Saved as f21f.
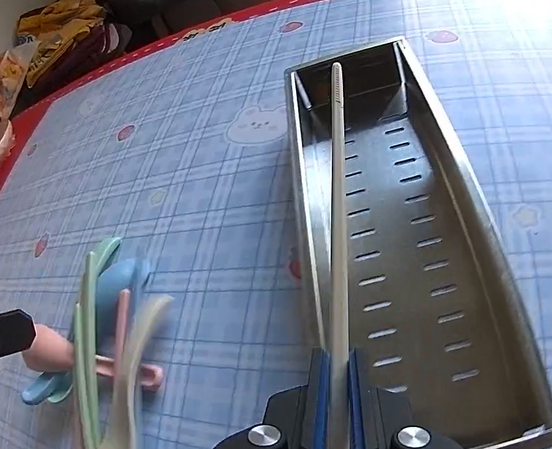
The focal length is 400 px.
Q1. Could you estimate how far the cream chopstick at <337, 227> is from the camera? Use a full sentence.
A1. The z-distance from the camera to the cream chopstick at <337, 227> is 5.9in.

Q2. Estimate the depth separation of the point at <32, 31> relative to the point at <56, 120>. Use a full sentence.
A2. The point at <32, 31> is more remote from the camera than the point at <56, 120> by 11.3in.

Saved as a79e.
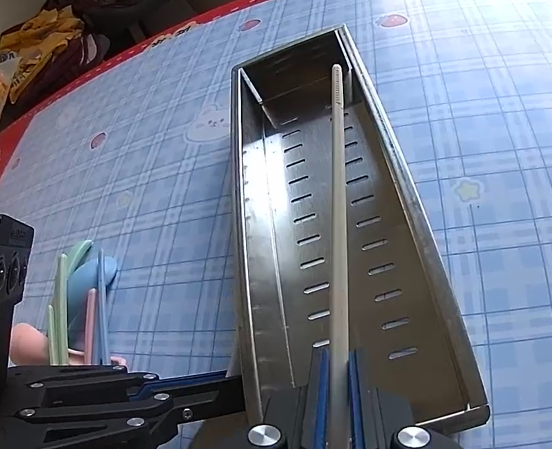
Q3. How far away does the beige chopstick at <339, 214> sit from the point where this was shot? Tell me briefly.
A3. The beige chopstick at <339, 214> sits 6.0in from the camera.

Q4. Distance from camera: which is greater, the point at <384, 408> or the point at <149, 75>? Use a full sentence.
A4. Between the point at <384, 408> and the point at <149, 75>, the more distant from the lens is the point at <149, 75>.

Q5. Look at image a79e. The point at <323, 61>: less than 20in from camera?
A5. yes

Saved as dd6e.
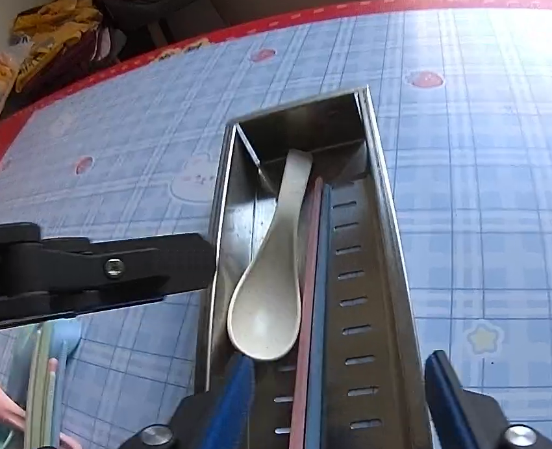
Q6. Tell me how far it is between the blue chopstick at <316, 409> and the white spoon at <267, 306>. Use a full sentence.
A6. From the blue chopstick at <316, 409> to the white spoon at <267, 306> it is 2.4in.

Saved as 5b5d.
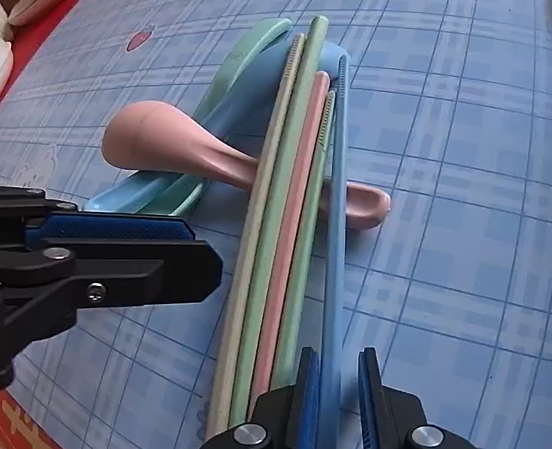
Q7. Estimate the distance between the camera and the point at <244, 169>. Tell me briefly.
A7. The point at <244, 169> lies at roughly 6.6in from the camera.

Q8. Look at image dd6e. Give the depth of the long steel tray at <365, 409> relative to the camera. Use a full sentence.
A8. The long steel tray at <365, 409> lies at roughly 6.6in from the camera.

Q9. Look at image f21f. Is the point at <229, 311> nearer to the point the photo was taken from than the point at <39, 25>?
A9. yes

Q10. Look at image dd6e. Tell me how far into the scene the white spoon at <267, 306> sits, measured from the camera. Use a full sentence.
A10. The white spoon at <267, 306> has a depth from the camera of 8.1in.

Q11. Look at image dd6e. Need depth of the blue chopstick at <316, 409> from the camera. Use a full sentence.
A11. The camera sees the blue chopstick at <316, 409> at a depth of 6.8in.

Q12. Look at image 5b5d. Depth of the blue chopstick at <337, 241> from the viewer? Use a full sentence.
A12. The range from the camera to the blue chopstick at <337, 241> is 5.4in.

